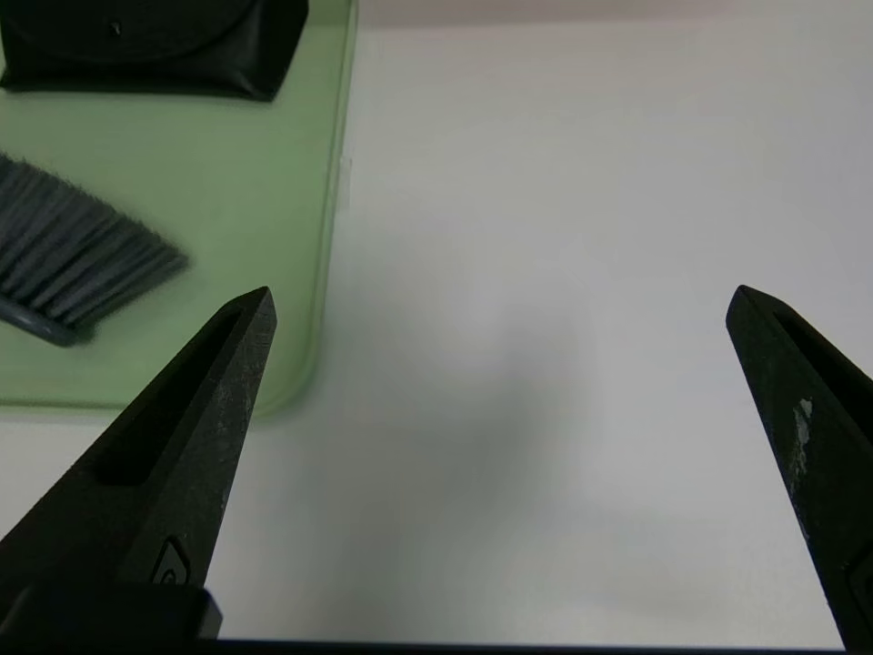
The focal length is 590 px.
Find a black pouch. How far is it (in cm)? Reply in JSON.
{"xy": [158, 46], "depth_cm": 30.0}
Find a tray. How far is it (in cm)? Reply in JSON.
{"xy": [215, 166], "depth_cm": 30.9}
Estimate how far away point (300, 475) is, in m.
0.260
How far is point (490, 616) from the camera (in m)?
0.236
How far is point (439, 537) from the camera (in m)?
0.247
